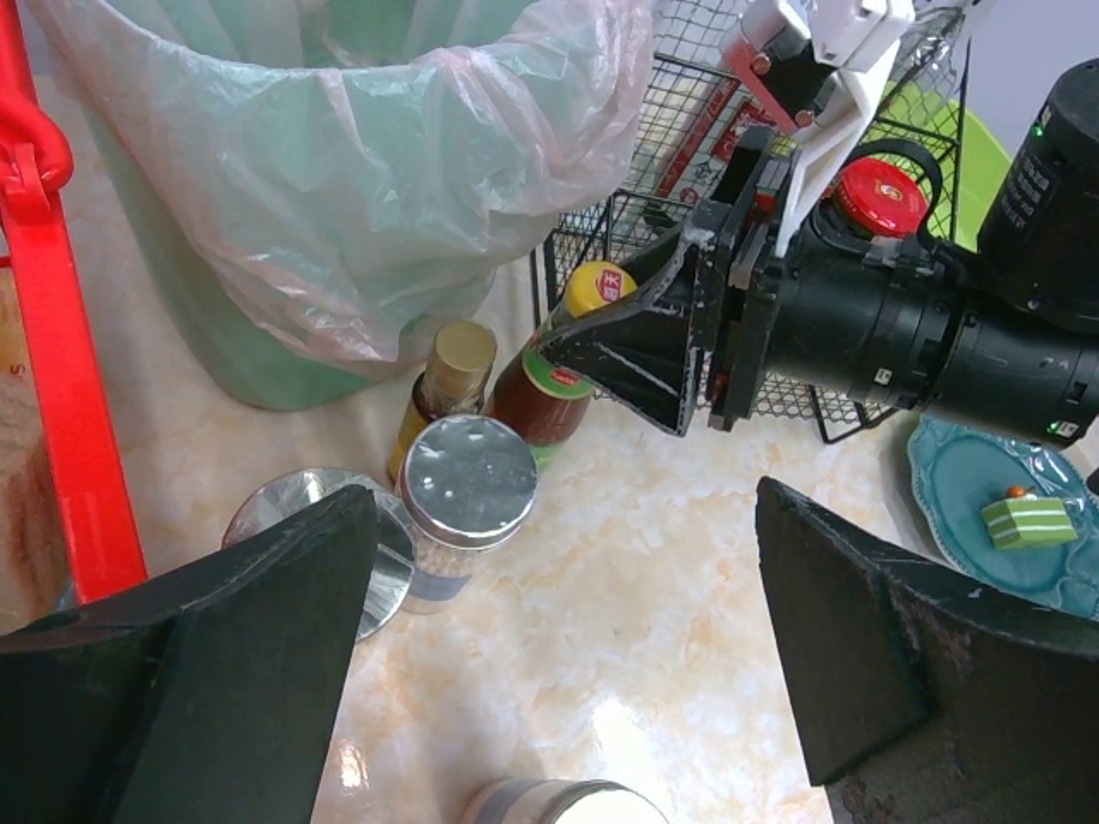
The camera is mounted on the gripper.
Query: how wide would u say the silver-lidded jar at [467, 479] is
Result: around 4.9 cm
Query: What length does the silver-lidded jar at [467, 479] have?
Result: around 7.3 cm
Query: Tell me the distance between the camera and the red basket at [93, 502].
Result: around 15.6 cm
